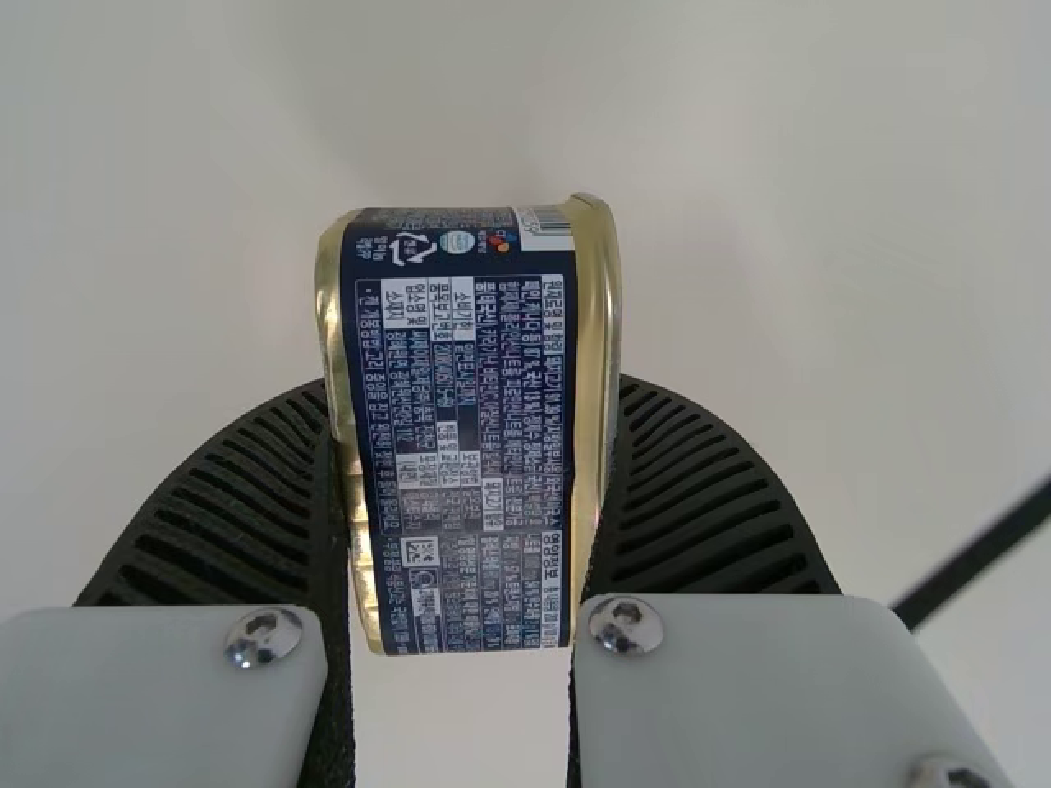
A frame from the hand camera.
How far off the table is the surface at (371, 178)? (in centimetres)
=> 0.0cm
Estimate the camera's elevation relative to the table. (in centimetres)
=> 21.9cm
